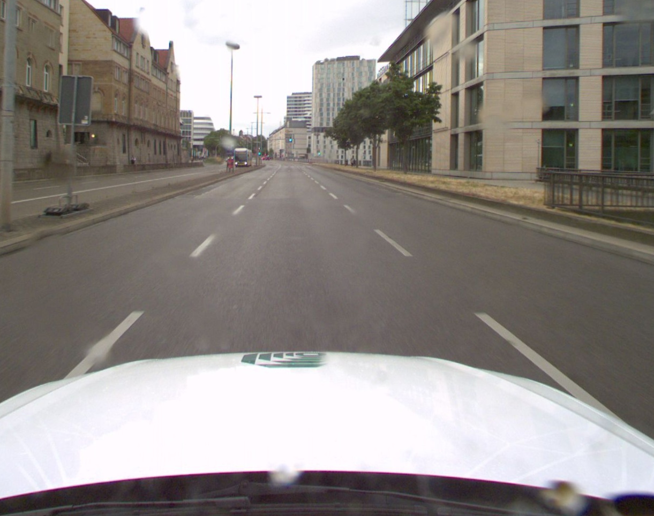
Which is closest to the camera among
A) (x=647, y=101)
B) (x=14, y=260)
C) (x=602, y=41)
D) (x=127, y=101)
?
(x=14, y=260)

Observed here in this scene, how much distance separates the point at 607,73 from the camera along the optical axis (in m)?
36.4

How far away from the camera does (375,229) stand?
1135 centimetres

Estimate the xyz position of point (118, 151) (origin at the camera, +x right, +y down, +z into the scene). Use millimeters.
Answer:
(-25318, -12416, 59555)

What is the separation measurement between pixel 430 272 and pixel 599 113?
3577cm

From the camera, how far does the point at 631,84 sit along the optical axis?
3650 cm

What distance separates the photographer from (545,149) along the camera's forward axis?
3851 centimetres

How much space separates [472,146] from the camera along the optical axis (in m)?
43.7

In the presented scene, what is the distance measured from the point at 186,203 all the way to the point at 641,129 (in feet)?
109

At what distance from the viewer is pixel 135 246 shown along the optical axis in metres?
8.97

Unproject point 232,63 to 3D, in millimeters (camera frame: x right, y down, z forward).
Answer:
(-9217, -18288, 47025)

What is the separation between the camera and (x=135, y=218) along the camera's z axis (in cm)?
1324

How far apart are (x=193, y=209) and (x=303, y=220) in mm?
4558

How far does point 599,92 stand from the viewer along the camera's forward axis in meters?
36.5

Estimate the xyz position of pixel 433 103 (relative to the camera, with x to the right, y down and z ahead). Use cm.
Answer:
(850, -1234, 4162)

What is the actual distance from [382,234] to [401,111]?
1297 inches

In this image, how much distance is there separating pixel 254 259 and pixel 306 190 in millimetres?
17982

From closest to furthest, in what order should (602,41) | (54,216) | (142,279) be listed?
(142,279) → (54,216) → (602,41)

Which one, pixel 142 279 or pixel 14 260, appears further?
pixel 14 260

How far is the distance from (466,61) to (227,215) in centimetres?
3555

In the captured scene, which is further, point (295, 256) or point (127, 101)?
point (127, 101)

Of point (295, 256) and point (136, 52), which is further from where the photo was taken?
point (136, 52)

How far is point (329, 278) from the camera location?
6.80 metres
